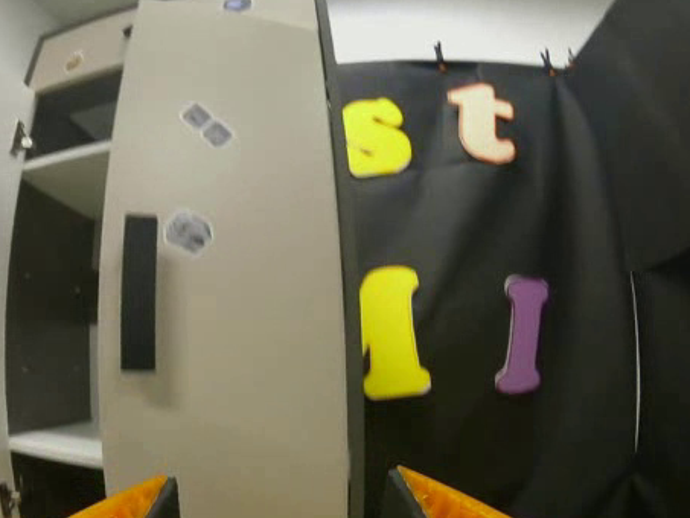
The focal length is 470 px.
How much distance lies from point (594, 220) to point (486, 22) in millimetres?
814

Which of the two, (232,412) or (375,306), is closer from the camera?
(232,412)

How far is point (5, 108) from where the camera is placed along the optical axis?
1.656 ft

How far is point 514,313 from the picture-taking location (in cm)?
96.8

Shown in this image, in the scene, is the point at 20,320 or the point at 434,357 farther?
the point at 434,357

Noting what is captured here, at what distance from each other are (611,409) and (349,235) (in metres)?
0.898

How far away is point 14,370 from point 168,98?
17.89 inches

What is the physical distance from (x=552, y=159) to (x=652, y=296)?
460 mm

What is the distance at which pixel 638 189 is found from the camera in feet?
3.110

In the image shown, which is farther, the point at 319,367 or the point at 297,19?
the point at 297,19

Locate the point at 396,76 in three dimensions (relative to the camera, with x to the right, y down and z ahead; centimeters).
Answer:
(15.9, -56.1, 114.2)

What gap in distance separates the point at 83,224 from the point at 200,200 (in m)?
0.445

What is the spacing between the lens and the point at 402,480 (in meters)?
0.133

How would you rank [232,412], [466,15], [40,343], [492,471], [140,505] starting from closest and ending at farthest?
[140,505] < [232,412] < [40,343] < [492,471] < [466,15]

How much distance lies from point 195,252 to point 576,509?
1.092m

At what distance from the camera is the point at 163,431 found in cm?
36.9

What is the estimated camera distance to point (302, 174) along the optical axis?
46.6 cm

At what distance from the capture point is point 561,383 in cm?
93.2

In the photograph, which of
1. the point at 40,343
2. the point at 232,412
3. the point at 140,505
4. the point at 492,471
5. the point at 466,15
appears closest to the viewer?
the point at 140,505

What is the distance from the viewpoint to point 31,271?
0.568 meters

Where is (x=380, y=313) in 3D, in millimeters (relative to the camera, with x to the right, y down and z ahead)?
(74, 125, 954)

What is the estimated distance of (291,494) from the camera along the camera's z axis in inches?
14.79

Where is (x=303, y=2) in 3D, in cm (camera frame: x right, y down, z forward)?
(-3.8, -45.1, 58.8)
